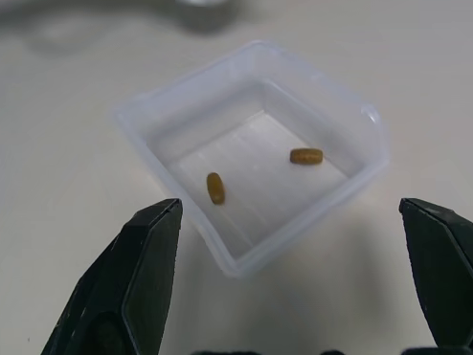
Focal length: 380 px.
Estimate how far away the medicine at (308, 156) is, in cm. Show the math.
Real size: about 1.8 cm
Endpoints: (290, 156), (323, 156)
Apparent size = 323 - 290 = 33 px
Depth = focal length * real size / apparent size = 380 * 1.8 / 33 = 20.7 cm
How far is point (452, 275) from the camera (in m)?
0.091
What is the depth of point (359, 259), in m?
0.174
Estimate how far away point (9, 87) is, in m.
0.309
